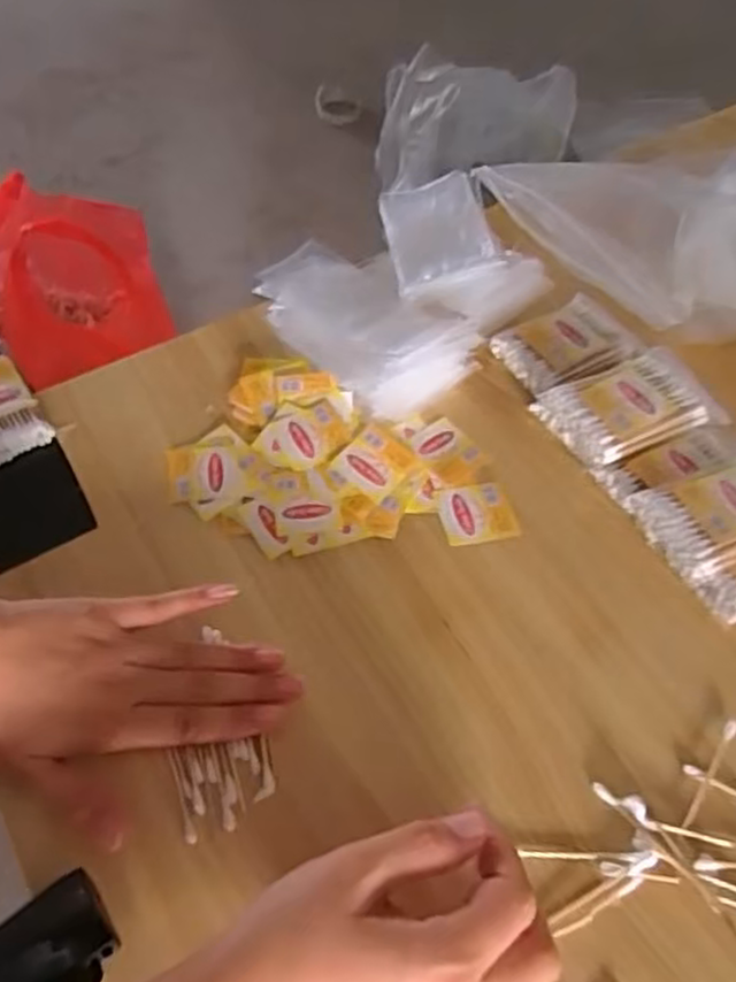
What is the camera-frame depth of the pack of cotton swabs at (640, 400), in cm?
50.9
